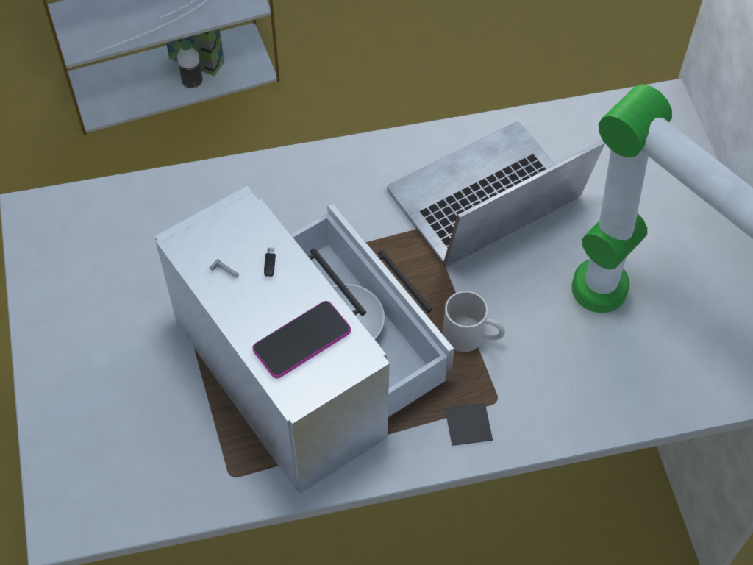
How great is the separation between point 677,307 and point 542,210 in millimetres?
306

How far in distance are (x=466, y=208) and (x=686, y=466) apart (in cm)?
100.0

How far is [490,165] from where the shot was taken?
2.46 metres

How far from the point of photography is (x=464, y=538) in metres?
3.07

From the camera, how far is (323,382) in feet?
6.32

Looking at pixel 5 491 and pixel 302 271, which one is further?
pixel 5 491

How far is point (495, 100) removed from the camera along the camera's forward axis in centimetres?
378.9

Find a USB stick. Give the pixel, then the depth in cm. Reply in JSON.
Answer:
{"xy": [270, 262], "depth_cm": 203.1}

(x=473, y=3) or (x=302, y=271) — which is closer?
(x=302, y=271)

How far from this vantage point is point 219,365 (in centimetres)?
213.7

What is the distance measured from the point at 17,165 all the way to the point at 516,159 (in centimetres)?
176.1

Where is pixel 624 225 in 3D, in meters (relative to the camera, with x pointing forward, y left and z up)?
(2.109, -0.412, 0.095)

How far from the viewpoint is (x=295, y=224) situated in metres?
2.40

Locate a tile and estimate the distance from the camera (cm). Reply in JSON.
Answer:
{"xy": [468, 424], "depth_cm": 218.4}

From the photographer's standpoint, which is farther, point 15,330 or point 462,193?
point 462,193

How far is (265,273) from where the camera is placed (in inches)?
79.56

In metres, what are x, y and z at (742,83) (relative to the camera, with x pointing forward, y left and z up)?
(2.319, -0.668, 0.363)

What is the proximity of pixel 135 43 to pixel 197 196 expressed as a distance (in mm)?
1222

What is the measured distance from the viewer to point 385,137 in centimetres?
251.6
